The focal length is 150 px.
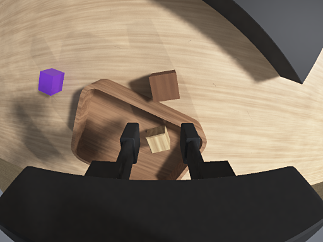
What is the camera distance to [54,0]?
0.400 feet

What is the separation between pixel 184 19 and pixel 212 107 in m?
0.107

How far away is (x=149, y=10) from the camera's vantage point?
135 mm

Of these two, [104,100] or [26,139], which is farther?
[26,139]

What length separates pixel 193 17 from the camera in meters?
0.137

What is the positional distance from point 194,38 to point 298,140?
250mm

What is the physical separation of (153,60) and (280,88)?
0.567 feet

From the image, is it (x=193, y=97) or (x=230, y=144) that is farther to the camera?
(x=230, y=144)

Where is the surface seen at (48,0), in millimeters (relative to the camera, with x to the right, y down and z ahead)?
(-152, -163, 121)

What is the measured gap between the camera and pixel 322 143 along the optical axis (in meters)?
0.198

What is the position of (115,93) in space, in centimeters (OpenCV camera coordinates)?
(-4.5, -2.7, 14.7)

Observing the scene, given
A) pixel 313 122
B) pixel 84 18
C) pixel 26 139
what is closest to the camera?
pixel 84 18

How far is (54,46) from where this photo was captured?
0.150 meters

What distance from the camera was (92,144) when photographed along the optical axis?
207mm

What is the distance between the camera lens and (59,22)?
0.137 m

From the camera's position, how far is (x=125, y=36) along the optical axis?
0.148 meters

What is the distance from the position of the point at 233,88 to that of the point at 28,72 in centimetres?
29.1

